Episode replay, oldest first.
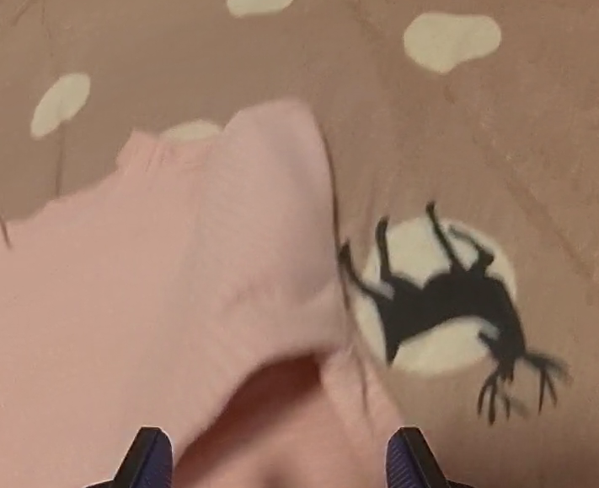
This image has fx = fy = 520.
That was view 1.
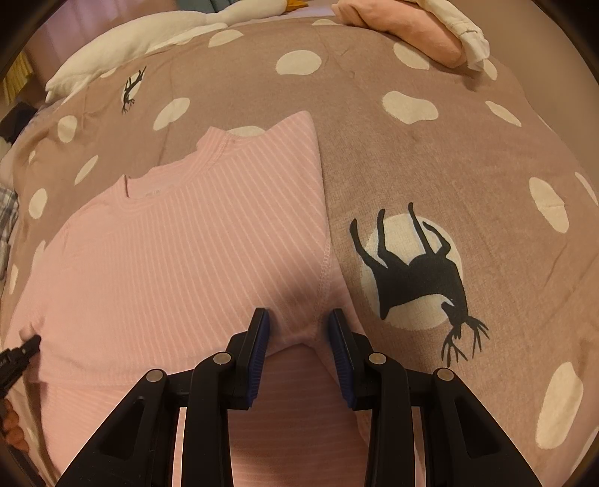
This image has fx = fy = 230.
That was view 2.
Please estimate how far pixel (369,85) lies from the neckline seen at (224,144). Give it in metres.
0.192
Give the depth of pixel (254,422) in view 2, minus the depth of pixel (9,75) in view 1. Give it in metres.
-0.353
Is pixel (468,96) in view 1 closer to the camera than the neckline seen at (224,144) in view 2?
No.
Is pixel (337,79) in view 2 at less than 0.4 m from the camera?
Yes.
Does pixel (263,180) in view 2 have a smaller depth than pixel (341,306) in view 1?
Yes.
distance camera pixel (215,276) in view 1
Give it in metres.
0.217
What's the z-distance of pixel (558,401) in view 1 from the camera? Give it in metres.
0.162
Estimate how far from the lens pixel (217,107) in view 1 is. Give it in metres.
0.334
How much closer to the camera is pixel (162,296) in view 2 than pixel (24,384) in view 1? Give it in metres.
0.100
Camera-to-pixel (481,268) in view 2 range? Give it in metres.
0.115
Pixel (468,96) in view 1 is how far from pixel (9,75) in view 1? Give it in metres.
0.431
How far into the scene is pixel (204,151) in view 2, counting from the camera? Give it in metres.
0.186
